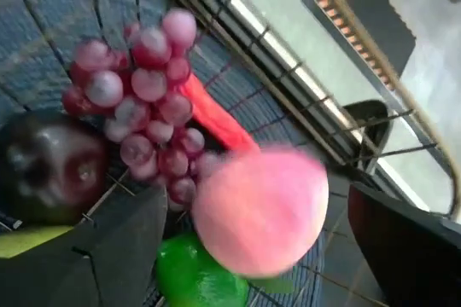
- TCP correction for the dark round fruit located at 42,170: Left 10.1 centimetres / up 0.2 centimetres
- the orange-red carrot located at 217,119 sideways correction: Left 2.4 centimetres
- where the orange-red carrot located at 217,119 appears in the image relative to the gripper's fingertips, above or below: Above
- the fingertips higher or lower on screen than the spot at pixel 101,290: Higher
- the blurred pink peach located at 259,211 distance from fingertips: 3.6 centimetres
